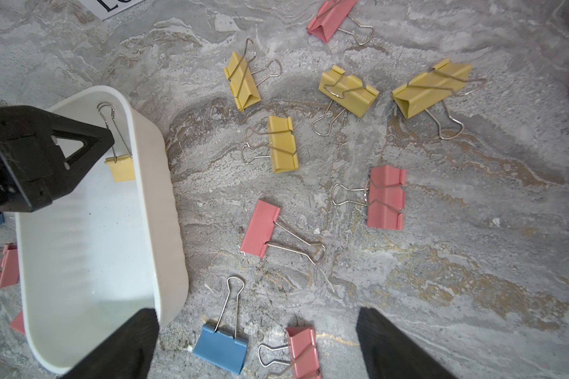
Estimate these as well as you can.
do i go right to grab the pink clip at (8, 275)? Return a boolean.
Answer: false
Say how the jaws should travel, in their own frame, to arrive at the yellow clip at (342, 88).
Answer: Move the gripper 8 cm to the right, 8 cm up and 16 cm forward.
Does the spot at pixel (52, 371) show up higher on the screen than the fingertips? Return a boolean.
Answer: False.
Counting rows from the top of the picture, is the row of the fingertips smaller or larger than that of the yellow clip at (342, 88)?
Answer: The row number is larger for the fingertips.
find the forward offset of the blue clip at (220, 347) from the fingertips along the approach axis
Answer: Something like 7 cm.
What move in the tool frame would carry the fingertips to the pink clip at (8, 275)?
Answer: In the end effector's own frame, reaching the pink clip at (8, 275) takes a move of 35 cm to the left, 14 cm down and 16 cm forward.
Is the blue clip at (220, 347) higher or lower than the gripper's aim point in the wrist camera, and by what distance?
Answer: Shift 14 cm down to line up.
